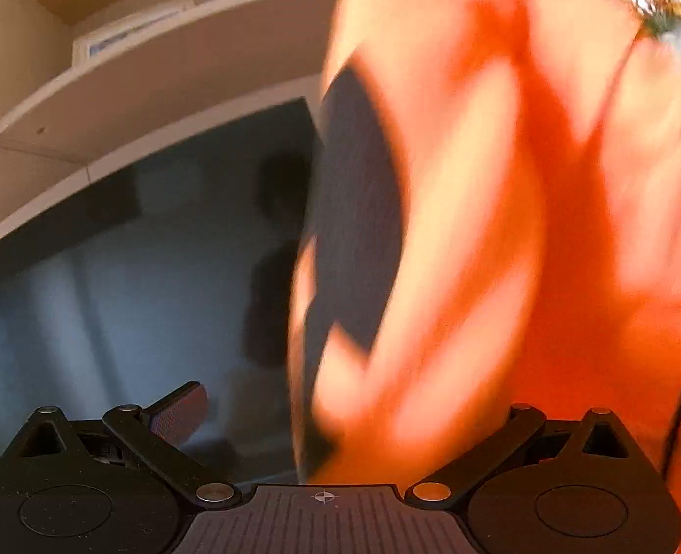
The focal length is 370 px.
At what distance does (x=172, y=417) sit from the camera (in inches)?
3.98

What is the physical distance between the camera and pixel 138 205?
14.27 inches

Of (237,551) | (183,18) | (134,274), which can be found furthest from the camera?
(134,274)

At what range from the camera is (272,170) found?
1.293 ft

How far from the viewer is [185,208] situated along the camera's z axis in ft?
1.218

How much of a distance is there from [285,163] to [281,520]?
388mm

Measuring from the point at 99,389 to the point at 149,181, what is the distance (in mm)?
244

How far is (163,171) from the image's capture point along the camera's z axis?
37.6 centimetres

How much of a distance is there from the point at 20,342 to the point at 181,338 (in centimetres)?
24.5

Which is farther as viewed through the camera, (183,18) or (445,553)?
(183,18)

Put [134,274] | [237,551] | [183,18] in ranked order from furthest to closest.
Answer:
1. [134,274]
2. [183,18]
3. [237,551]

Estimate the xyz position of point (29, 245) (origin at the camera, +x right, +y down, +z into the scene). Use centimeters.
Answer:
(-37.5, -4.6, 32.8)

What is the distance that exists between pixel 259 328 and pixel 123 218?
0.199m

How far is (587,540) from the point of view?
39 mm

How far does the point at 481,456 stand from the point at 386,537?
0.111 ft

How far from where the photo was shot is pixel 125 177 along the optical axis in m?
0.367

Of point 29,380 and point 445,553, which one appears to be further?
point 29,380

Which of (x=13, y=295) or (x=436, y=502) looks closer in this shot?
(x=436, y=502)

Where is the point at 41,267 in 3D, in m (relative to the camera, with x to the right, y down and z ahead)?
(-0.351, -0.018, 0.330)

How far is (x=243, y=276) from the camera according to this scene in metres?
0.376

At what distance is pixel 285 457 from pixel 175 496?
1.157 feet

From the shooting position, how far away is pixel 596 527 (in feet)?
0.135

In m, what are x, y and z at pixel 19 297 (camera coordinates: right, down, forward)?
(-0.393, 0.017, 0.325)
